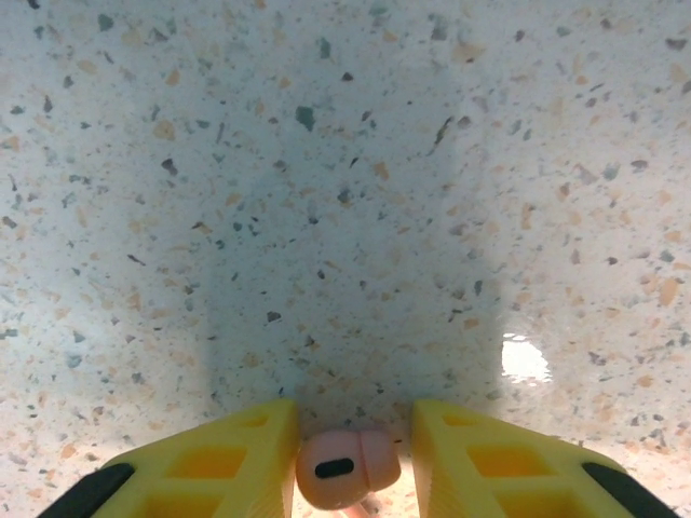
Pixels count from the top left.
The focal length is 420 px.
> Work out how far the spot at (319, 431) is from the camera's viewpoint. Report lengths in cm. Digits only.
9.4
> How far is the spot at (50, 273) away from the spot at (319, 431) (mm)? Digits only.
67
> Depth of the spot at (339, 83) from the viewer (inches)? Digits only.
2.9
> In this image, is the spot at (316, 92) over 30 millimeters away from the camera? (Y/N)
Y.
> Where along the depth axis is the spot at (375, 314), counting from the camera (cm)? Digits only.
8.6
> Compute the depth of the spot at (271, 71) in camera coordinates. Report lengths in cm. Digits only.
7.4
